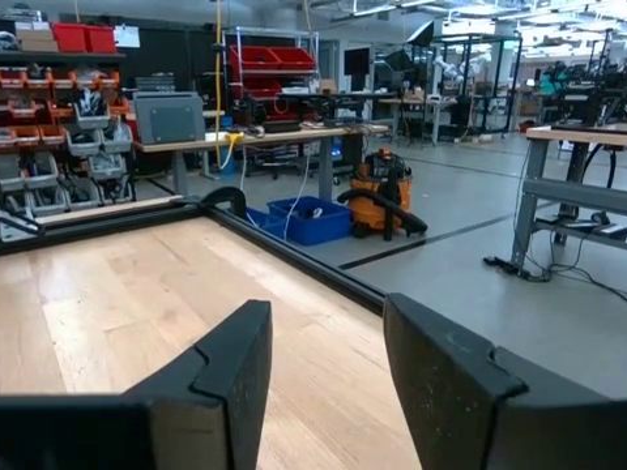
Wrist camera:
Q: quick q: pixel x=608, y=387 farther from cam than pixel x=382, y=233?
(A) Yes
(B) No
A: (B) No
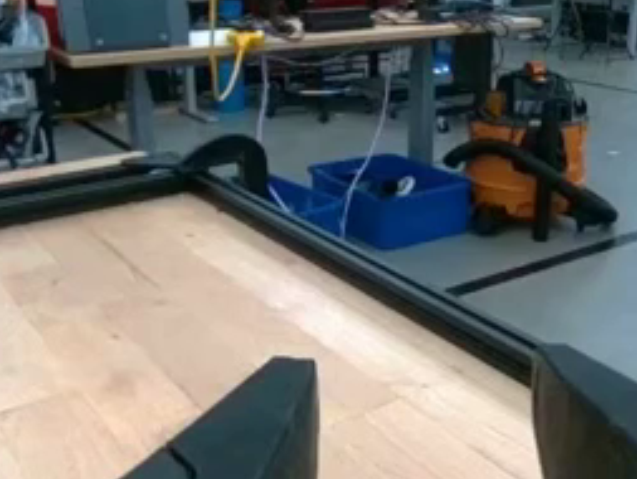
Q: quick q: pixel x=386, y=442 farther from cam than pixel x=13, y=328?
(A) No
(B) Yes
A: (A) No
